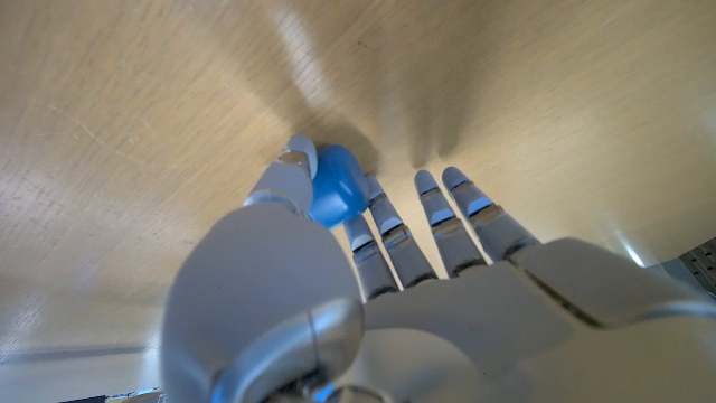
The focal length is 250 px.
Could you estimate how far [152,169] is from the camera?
143 millimetres

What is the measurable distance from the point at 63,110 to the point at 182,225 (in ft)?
0.301

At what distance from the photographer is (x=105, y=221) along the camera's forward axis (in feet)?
0.556

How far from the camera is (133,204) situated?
0.162 m

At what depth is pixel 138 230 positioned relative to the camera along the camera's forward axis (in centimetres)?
18.3

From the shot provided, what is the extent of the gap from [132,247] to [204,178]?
10.7 cm

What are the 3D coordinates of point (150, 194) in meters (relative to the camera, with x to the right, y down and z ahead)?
(-0.132, -0.012, 0.157)

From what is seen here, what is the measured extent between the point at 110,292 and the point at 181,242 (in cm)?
13.4

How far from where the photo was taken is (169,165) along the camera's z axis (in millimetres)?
142

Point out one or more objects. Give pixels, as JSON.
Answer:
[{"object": "cap", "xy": [335, 187]}]

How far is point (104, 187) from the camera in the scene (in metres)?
0.147

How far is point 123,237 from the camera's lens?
18.7 cm

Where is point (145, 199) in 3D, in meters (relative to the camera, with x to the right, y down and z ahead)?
(-0.138, -0.009, 0.161)

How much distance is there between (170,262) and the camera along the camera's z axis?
225mm

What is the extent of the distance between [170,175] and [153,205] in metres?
0.034
